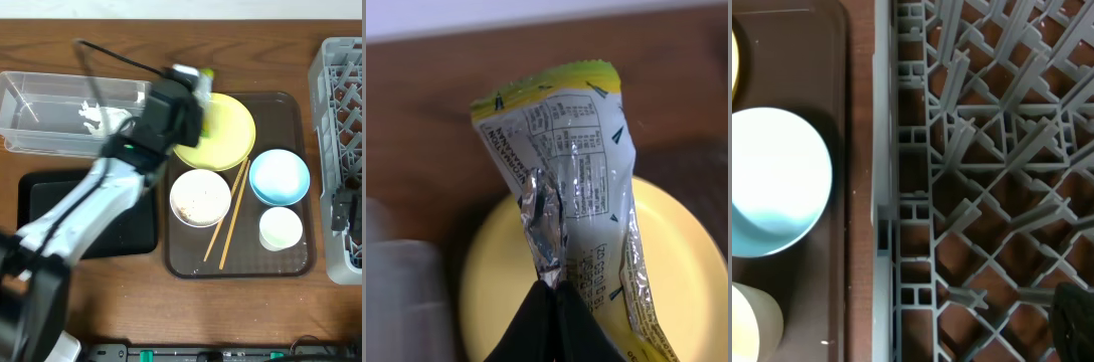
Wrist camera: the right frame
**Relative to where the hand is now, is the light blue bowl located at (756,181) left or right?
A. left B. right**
A.

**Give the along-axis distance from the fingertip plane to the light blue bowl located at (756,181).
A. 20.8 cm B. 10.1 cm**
A.

